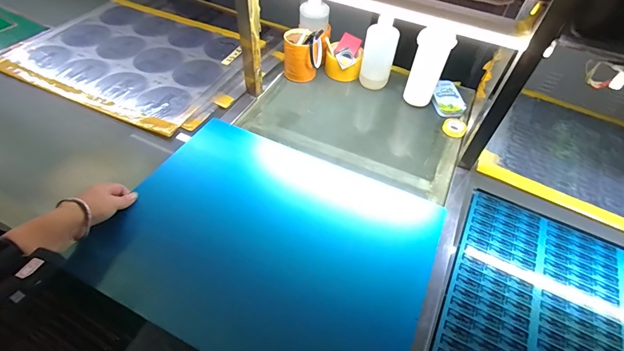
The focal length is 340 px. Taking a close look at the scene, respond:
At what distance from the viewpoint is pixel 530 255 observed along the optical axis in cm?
57.8

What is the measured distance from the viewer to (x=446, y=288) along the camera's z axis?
532mm

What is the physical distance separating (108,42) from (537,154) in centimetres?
105.3

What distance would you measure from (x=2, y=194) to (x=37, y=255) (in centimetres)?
31.3

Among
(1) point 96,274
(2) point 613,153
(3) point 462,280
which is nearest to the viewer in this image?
(1) point 96,274

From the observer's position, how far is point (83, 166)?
651 millimetres

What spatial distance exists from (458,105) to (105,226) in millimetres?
747

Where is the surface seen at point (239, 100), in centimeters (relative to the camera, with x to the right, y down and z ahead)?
(-16.6, -17.1, 77.2)

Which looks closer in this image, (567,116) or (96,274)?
(96,274)

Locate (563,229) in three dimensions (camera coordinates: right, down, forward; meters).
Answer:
(0.458, 0.099, 0.615)

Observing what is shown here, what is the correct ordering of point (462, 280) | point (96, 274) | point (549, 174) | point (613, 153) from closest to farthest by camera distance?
point (96, 274) < point (462, 280) < point (549, 174) < point (613, 153)

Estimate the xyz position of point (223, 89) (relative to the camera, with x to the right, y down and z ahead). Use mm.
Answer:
(-207, -202, 790)

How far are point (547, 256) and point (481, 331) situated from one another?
19.9 cm

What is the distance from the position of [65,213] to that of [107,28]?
0.65 metres

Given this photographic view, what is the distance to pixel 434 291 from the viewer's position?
527mm

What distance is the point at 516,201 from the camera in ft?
2.13

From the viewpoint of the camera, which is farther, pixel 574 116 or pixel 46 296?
pixel 574 116

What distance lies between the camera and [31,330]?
740 millimetres

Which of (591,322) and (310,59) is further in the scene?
(310,59)

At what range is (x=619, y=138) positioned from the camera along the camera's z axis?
0.82 m

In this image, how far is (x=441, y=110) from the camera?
2.566 feet

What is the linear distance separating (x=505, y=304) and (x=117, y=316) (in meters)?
0.84

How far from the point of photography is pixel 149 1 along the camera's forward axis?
1128 millimetres
